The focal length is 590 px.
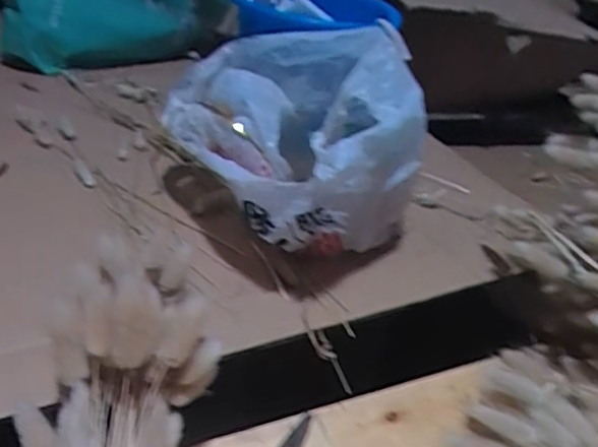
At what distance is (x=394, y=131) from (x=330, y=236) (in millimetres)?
132

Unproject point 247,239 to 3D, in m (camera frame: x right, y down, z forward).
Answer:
(-0.053, 0.016, 0.608)

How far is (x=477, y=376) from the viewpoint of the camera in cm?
50.9

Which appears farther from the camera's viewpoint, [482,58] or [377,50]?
[482,58]

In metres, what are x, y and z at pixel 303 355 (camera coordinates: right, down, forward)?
(0.004, 0.118, 0.525)

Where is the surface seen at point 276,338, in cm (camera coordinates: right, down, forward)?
(-2.0, 9.9, 50.3)

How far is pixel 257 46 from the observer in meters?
0.61

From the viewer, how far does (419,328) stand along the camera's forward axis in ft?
2.17

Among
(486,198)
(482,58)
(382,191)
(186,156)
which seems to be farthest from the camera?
(482,58)

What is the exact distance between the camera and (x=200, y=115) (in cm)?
58.2

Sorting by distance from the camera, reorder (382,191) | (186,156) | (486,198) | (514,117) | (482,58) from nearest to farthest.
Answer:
1. (382,191)
2. (186,156)
3. (486,198)
4. (482,58)
5. (514,117)

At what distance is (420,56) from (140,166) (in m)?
0.55

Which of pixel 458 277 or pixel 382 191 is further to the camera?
pixel 458 277

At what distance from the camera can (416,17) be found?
0.93m

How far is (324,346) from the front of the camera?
1.618ft

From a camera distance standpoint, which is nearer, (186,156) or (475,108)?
(186,156)

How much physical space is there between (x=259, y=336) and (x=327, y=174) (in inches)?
5.89

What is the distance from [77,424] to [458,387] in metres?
0.33

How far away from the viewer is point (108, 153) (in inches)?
27.88

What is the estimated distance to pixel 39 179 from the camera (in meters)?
0.71

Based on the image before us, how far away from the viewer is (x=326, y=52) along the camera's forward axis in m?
0.61

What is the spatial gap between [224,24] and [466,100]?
0.48 metres

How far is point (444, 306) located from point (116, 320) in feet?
1.25
